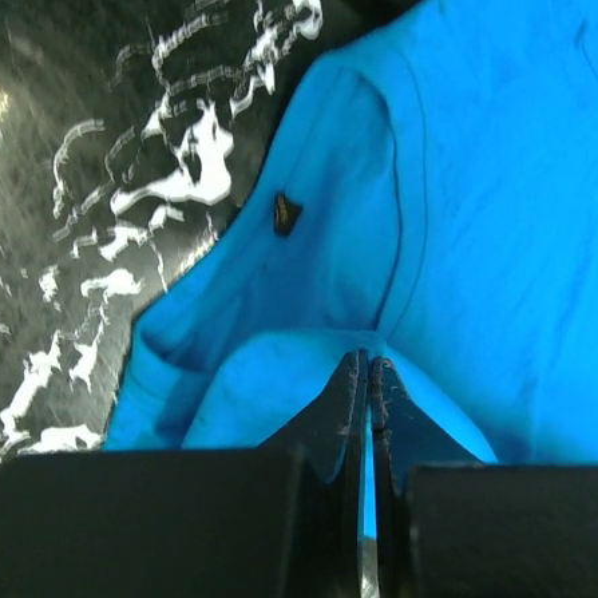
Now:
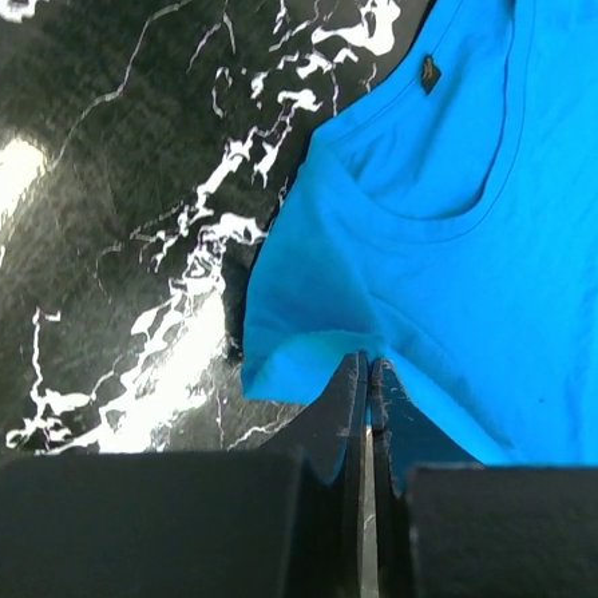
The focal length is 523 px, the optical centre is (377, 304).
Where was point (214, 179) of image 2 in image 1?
[20, 400]
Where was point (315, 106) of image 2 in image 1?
[135, 286]
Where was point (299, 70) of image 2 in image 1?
[102, 251]
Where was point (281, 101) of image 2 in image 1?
[86, 293]
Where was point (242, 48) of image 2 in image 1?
[13, 247]
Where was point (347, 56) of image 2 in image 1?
[166, 216]
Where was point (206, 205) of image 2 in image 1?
[18, 428]
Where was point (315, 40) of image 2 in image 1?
[116, 209]
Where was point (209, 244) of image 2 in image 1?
hidden
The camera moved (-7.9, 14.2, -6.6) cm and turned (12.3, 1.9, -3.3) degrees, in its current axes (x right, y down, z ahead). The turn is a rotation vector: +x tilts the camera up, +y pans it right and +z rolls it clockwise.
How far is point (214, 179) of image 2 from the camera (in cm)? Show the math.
In image 1: (20, 400)
Lens distortion: small
With the camera's turn undone = (20, 400) rotated by (-12.3, -1.9, 3.3) degrees = (-38, 503)
Disparity in y = 503 - 179 = 324 px
Pixels from centre = 503 - 304 = 199 px
Depth = (focal length * move down - pixels from centre * move ahead) / disparity = (523 * 14.2 - 199 * (-6.6)) / 324 = (7426.6 - (-1313.4)) / 324 = 8740 / 324 = 27.0 cm
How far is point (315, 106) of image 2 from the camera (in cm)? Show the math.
In image 1: (135, 286)
Lens distortion: small
With the camera's turn undone = (135, 286) rotated by (-12.3, -1.9, 3.3) degrees = (108, 385)
Disparity in y = 385 - 106 = 279 px
Pixels from centre = 385 - 304 = 81 px
Depth = (focal length * move down - pixels from centre * move ahead) / disparity = (523 * 14.2 - 81 * (-6.6)) / 279 = (7426.6 - (-534.6)) / 279 = 7961.2 / 279 = 28.5 cm
